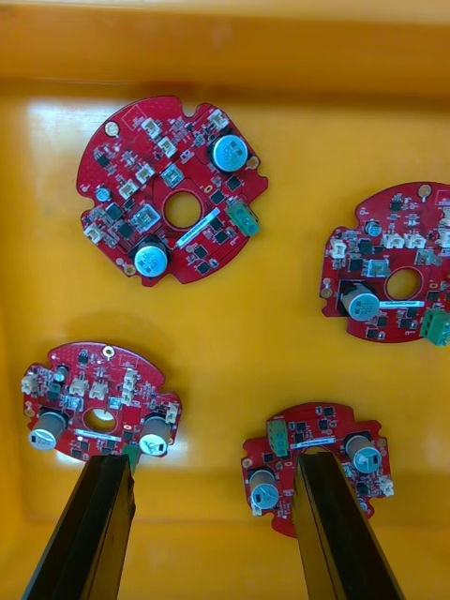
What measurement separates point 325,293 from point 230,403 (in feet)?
0.29

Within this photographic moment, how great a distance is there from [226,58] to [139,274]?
10.8cm

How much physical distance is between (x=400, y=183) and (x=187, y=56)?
12.3 cm

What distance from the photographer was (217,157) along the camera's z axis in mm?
166

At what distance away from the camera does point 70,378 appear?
20.5 centimetres

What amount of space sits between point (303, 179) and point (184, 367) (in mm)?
125

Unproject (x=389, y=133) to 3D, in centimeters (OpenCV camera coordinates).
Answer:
(8.9, -8.0, 18.6)

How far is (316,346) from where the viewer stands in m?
0.22

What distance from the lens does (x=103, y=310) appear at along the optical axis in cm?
20.7

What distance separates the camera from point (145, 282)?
198mm

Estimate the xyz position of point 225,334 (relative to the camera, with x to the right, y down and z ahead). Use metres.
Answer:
(0.005, 0.025, 0.213)

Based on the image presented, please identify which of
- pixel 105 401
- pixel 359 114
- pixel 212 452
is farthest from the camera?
pixel 212 452

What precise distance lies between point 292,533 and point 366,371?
0.376 ft

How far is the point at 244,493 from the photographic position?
24.1cm

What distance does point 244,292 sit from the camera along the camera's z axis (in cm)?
20.7

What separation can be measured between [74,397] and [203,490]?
10.6 centimetres

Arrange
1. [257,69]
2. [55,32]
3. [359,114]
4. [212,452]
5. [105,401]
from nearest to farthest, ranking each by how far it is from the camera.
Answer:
[55,32] → [257,69] → [359,114] → [105,401] → [212,452]

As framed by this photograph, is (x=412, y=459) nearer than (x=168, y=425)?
No

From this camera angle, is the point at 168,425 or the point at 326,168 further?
the point at 168,425

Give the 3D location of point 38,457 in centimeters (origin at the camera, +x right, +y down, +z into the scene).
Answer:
(-11.3, 10.7, 23.3)

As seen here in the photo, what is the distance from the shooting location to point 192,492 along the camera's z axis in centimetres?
24.1

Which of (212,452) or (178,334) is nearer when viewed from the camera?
(178,334)

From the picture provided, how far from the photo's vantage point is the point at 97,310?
0.680 ft
